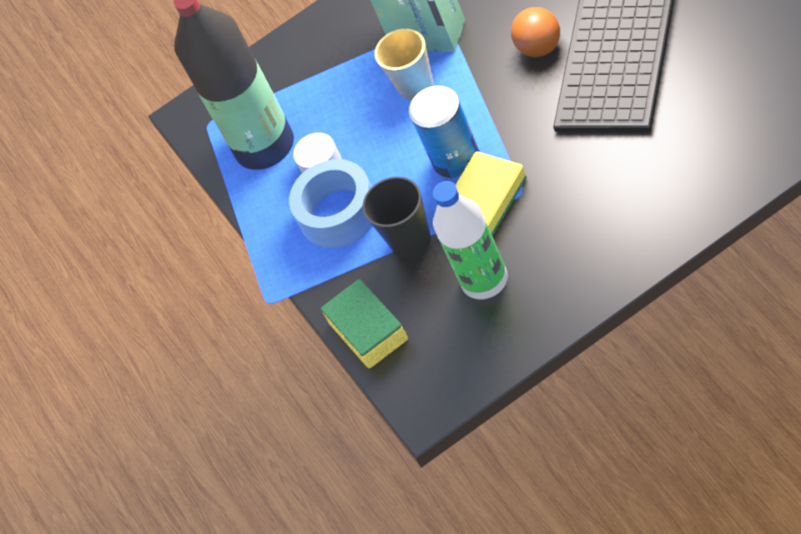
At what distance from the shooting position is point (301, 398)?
3.70 m

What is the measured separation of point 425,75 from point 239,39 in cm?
27.4

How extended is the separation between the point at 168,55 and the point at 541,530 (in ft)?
4.30

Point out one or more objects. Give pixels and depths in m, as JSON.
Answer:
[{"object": "cup", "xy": [398, 215], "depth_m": 2.884}, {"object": "ball", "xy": [536, 32], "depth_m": 2.950}]

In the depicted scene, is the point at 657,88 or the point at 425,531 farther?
the point at 425,531

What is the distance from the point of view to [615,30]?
296.8cm

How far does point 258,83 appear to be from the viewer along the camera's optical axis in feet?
9.58

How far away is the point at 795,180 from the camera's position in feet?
9.10

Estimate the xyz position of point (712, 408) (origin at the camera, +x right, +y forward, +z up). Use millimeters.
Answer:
(489, 3474, -222)

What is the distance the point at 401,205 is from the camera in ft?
9.42

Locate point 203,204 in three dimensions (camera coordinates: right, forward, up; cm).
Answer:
(-35.6, 399.4, 11.2)

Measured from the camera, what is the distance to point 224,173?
3.04m

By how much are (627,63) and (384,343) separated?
20.04 inches

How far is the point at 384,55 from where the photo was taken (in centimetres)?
299.3

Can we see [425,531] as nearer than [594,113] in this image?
No

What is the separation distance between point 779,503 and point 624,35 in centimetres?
82.2

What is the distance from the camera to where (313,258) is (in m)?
2.92
